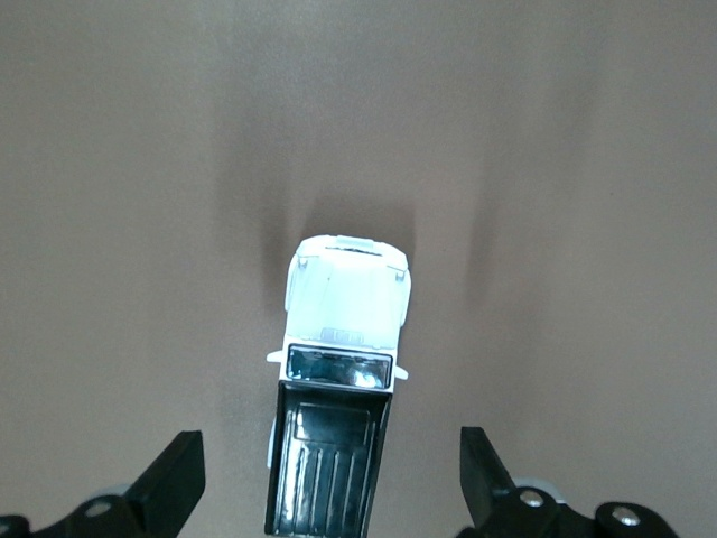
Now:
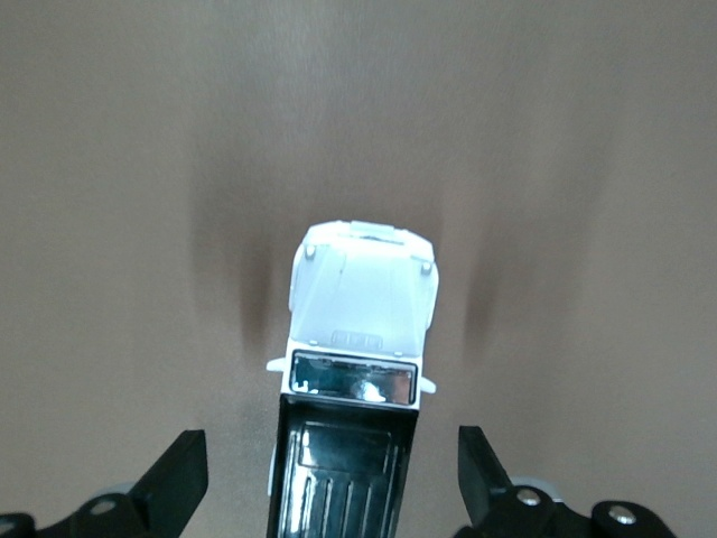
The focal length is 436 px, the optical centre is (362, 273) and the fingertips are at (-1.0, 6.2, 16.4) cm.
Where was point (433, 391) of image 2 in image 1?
[405, 378]
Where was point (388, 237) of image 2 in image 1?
[368, 249]
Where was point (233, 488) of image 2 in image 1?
[236, 463]
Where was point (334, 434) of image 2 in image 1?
[324, 413]
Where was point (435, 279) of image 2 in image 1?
[408, 284]
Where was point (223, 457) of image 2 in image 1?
[227, 437]
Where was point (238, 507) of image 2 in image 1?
[240, 480]
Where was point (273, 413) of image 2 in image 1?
[271, 398]
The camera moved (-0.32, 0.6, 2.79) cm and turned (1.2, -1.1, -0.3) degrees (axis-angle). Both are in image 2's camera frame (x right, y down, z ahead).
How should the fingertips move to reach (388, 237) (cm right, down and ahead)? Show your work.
In image 1: (368, 249)
Lens distortion: small
With the camera's turn undone = (368, 249) rotated by (-1.2, 1.1, 0.3) degrees = (376, 258)
Shift in y = 258 - 237 = 21 px
Pixels from centre = 258 - 273 = -15 px
Depth = (focal length × move down - pixels from centre × move ahead) / shift = (436 × 0.6 - (-15) × 2.79) / 21 = (261.6 - (-41.85)) / 21 = 303.45 / 21 = 14.4 cm
Right of the camera = (x - centre x) × depth / focal length = (388 - 362) × 14.4 / 436 = 0.9 cm
Down from the camera = (y - centre y) × depth / focal length = (237 - 273) × 14.4 / 436 = -1.2 cm
Offset = (right, down, depth) - fingertips = (0.9, -1.2, 14.4) - (-1.0, 6.2, 16.4) = (1.9, -7.4, -2.0) cm
Would the fingertips close on that exact spot? no
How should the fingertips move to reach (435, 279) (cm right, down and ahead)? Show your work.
In image 1: (408, 284)
Lens distortion: small
With the camera's turn undone = (408, 284) rotated by (-1.2, 1.1, 0.3) degrees = (416, 293)
Shift in x = 416 - 435 = -19 px
Pixels from centre = 416 - 362 = 54 px
Depth = (focal length × move right - pixels from centre × move ahead) / shift = (436 × (-0.32) - 54 × 2.79) / (-19) = (-139.52 - 150.66) / (-19) = -290.18 / (-19) = 15.3 cm
Right of the camera = (x - centre x) × depth / focal length = (435 - 362) × 15.3 / 436 = 2.6 cm
Down from the camera = (y - centre y) × depth / focal length = (279 - 273) × 15.3 / 436 = 0.2 cm
Offset = (right, down, depth) - fingertips = (2.6, 0.2, 15.3) - (-1.0, 6.2, 16.4) = (3.6, -6.0, -1.1) cm
Would the fingertips close on that exact spot? no
